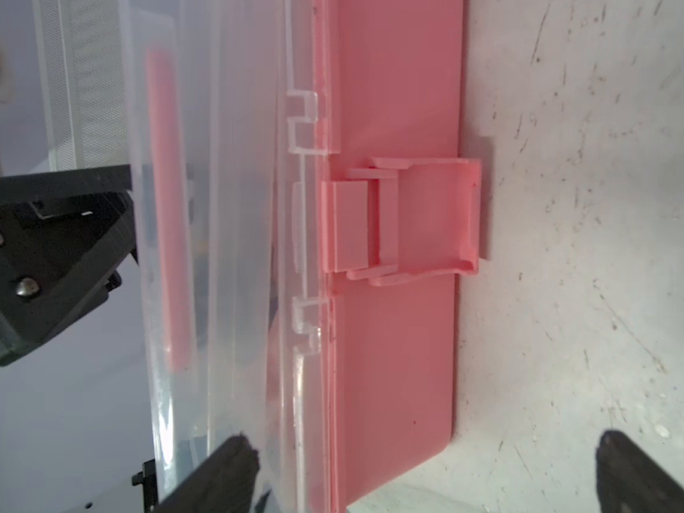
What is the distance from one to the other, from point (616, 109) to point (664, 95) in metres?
0.01

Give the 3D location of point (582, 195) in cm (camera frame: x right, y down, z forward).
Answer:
(8.4, -2.0, 12.7)

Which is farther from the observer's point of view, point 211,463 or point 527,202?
point 527,202

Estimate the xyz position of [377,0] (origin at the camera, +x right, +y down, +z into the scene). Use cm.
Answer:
(1.3, -8.7, 14.2)

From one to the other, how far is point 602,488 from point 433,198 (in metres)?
0.11

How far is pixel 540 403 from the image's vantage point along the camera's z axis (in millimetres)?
156

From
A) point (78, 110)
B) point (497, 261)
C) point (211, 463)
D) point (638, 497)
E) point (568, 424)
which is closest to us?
point (638, 497)

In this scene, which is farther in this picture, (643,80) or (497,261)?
(497,261)

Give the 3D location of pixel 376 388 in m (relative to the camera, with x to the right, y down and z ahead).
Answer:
(0.016, 0.051, 0.173)

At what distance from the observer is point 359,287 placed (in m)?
0.16

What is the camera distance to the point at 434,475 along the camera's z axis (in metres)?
0.24

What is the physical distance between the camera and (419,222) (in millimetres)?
163

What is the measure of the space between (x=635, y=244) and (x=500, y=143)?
0.221 feet

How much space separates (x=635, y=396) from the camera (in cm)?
11.8

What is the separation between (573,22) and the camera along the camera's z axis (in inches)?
4.80

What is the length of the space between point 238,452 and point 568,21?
156mm

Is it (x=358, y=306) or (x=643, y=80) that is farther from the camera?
(x=358, y=306)

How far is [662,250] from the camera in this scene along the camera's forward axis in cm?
10.5

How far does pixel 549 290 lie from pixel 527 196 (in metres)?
0.04

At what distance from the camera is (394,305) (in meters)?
0.17

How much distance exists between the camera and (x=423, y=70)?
157 mm

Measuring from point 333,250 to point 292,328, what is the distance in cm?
3.1

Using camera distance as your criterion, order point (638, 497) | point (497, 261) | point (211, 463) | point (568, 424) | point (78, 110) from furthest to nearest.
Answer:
1. point (78, 110)
2. point (497, 261)
3. point (568, 424)
4. point (211, 463)
5. point (638, 497)
